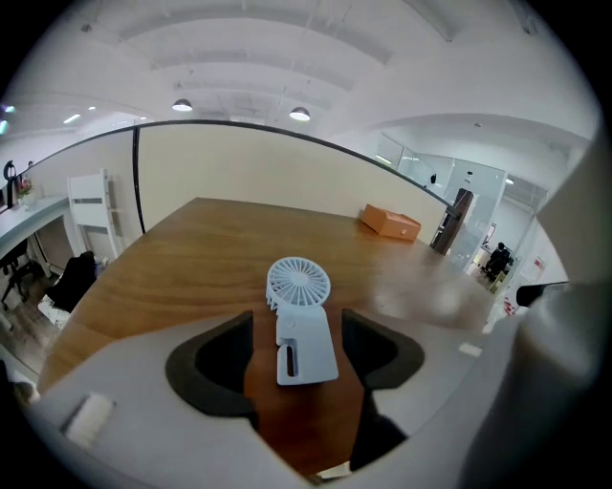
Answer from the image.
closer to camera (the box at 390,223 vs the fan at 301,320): The fan.
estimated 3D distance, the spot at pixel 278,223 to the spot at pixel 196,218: 8.4 inches.
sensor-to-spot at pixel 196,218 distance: 12.2 inches.
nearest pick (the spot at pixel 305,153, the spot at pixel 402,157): The spot at pixel 305,153.
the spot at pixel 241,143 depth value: 15.9 inches.
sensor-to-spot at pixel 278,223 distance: 15.2 inches.
